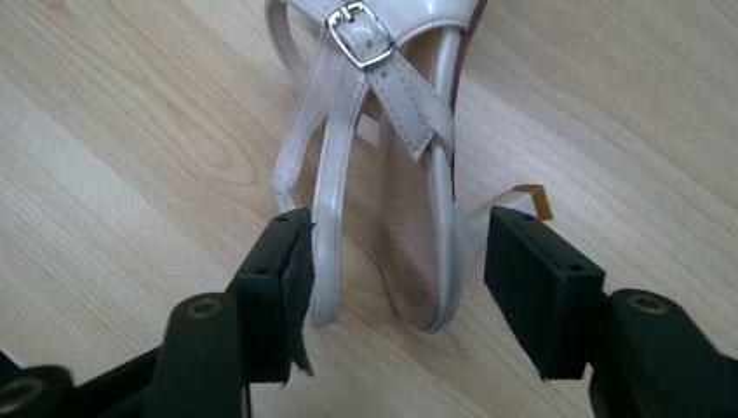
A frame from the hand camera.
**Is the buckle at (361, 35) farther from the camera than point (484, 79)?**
no

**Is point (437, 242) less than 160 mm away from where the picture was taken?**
yes

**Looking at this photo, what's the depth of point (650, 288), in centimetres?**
16.8 cm

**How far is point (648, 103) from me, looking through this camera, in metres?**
0.177 m

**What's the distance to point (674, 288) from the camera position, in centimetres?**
16.8 cm

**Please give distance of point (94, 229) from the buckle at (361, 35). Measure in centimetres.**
14.2 cm

